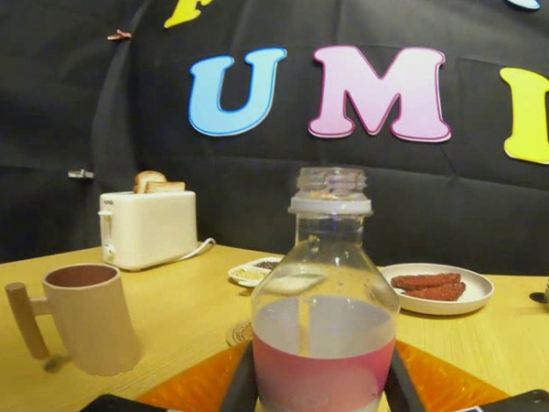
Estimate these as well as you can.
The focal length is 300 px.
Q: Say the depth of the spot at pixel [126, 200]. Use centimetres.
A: about 50.8 cm
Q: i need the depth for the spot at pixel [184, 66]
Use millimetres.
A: about 906 mm
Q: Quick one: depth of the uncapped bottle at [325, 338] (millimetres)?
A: about 91 mm
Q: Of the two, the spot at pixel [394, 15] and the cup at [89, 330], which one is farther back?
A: the spot at pixel [394, 15]
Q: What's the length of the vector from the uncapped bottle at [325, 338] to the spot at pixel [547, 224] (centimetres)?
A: about 73.8 cm
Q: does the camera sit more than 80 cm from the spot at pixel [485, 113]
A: nope
